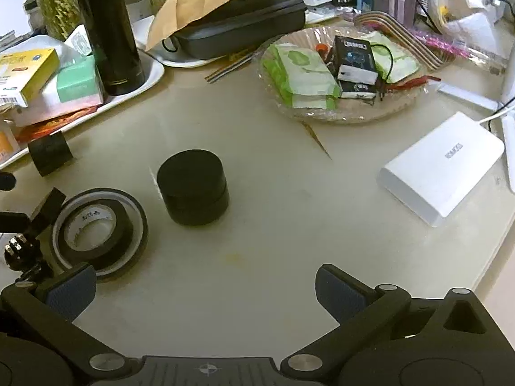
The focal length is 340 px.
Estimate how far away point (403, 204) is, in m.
0.27
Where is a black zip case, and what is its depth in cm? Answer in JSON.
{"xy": [243, 17], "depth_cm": 43.1}
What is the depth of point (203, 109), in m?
0.42
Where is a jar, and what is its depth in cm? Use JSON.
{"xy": [192, 186], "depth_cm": 27.3}
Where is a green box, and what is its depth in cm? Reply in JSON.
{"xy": [79, 82], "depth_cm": 41.7}
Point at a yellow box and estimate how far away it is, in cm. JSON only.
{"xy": [16, 78], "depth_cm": 38.3}
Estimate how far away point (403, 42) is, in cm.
40.4
